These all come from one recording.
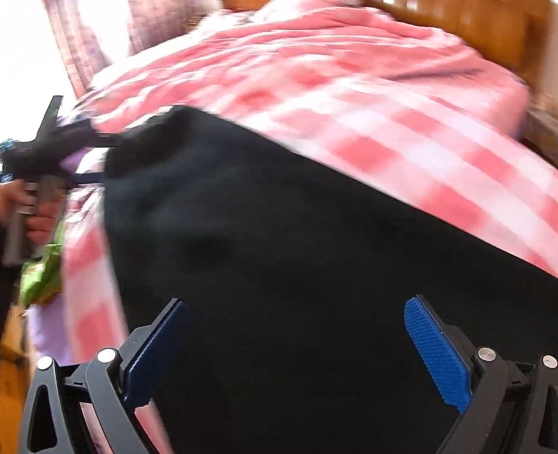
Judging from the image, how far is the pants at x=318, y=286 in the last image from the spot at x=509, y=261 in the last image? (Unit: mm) approx 152 millimetres
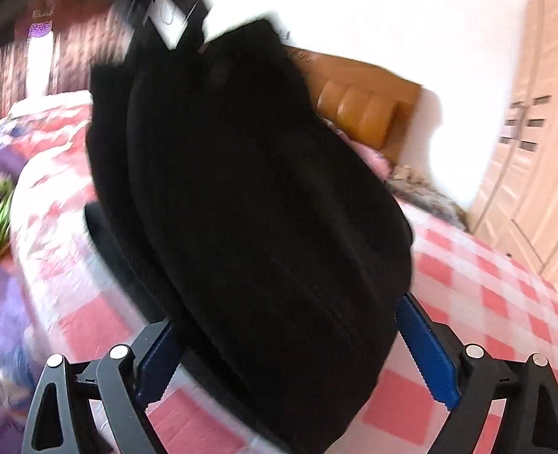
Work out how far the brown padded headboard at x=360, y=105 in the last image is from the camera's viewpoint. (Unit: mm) It's 1536 millimetres away.
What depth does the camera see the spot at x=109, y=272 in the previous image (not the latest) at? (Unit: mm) Somewhere near 224 millimetres.
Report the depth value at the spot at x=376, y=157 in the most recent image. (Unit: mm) I'd estimate 1417 millimetres.
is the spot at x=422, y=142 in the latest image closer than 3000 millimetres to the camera Yep.
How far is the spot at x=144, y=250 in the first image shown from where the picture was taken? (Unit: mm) The spot at x=144, y=250 in the first image shown sits about 232 millimetres away.
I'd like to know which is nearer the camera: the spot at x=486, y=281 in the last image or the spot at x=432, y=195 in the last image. I'd say the spot at x=486, y=281 in the last image.
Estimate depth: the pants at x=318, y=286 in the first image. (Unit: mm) Close to 175 millimetres.
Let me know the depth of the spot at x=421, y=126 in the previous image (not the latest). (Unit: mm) Depth: 277 millimetres.
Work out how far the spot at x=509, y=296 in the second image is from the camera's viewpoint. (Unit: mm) 304 millimetres from the camera.
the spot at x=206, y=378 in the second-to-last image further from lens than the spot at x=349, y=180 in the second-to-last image Nope.
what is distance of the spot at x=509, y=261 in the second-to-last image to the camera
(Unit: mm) 137 millimetres.
